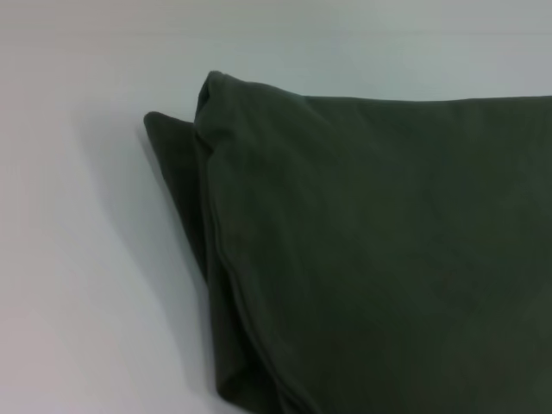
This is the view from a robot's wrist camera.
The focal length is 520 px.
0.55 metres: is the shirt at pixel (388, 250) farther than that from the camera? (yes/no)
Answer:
no
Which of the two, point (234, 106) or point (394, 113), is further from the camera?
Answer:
My answer is point (394, 113).
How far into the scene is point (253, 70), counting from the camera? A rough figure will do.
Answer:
That's 0.38 metres.
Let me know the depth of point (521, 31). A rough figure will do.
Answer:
The camera is 0.61 metres from point (521, 31).
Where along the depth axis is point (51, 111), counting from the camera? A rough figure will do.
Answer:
About 0.29 metres.
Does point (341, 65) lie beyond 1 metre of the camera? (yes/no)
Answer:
no
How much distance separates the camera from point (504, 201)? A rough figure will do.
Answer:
Roughly 0.37 metres from the viewpoint.
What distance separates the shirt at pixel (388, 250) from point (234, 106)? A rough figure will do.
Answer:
That's roughly 0.13 metres.
